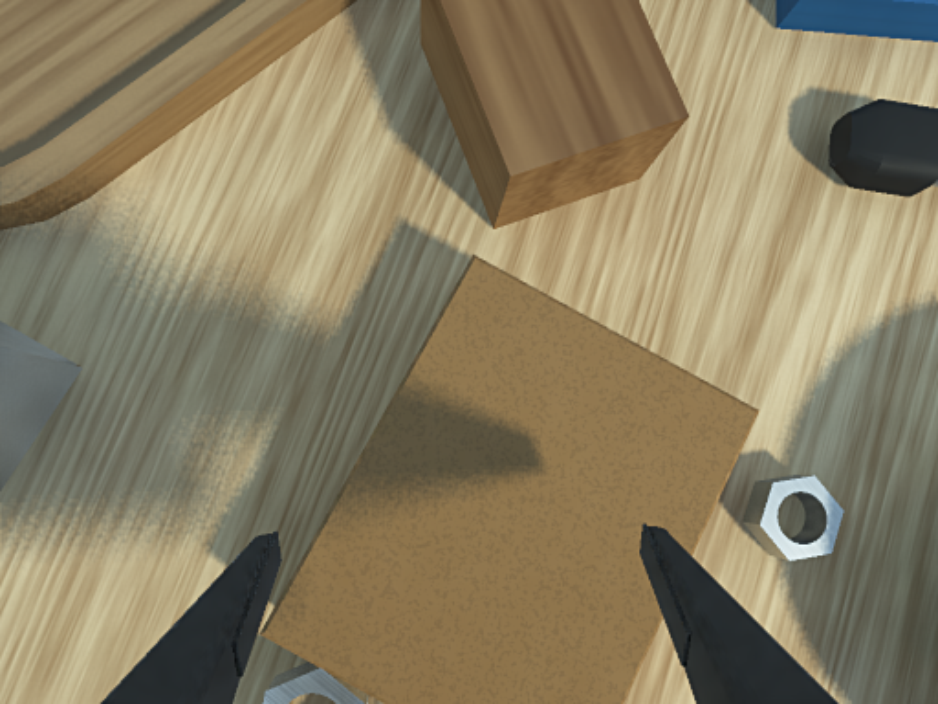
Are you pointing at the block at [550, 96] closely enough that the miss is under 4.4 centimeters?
no

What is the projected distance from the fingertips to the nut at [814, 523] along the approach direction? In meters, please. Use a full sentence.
The along-axis distance from the fingertips to the nut at [814, 523] works out to 0.032 meters.

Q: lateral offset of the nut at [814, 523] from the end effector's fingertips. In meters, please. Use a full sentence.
The side-to-side move that centers the gripper on the nut at [814, 523] is 0.076 meters right.

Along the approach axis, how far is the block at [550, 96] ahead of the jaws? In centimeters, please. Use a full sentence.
Along where the gripper points, the separation between its tips and the block at [550, 96] is 5.0 centimeters.

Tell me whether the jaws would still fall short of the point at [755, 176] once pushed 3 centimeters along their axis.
yes

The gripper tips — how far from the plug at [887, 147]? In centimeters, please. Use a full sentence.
The distance from the fingertips to the plug at [887, 147] is 12.7 centimeters.

